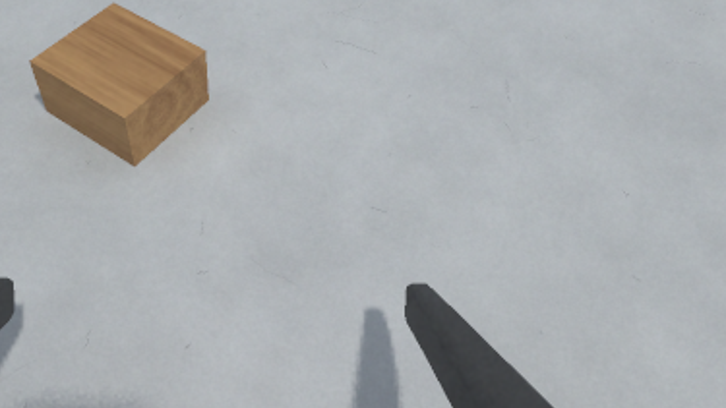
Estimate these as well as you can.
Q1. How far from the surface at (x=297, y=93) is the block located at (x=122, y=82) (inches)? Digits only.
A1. 2.4

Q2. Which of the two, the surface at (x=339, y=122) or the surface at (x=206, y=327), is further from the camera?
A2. surface at (x=339, y=122)

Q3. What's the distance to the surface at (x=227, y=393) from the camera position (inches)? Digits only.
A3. 6.4

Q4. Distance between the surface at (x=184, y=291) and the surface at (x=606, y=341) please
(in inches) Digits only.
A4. 4.4

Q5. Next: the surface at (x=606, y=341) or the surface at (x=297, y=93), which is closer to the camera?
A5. surface at (x=606, y=341)

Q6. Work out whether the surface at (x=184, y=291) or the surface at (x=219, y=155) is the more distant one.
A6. surface at (x=219, y=155)

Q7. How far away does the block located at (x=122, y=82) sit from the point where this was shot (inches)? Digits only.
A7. 7.4

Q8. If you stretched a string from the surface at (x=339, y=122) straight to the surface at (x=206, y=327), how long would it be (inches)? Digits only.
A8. 3.3

